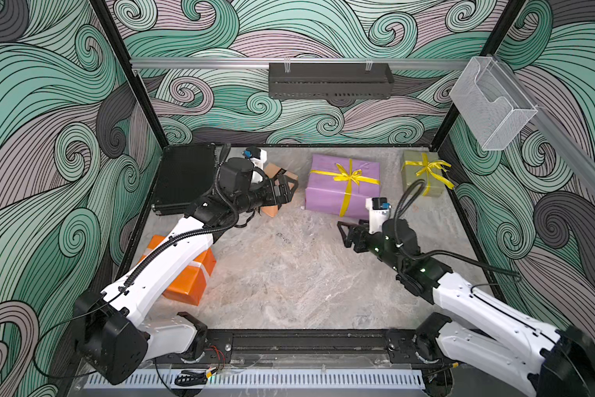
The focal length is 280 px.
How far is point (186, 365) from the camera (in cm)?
72.2
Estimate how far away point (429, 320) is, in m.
0.681
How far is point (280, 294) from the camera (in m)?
0.840
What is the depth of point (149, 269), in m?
0.448
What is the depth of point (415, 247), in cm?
61.3
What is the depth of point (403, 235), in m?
0.597
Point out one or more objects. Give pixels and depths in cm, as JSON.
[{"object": "yellow ribbon on green box", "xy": [430, 168], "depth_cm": 106.2}]
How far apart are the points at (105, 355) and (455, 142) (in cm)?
124.2
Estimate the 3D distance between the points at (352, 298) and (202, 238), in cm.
54.1
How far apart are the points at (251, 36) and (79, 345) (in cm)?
88.1
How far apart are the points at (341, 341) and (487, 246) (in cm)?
60.2
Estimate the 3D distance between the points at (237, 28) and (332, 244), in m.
0.765
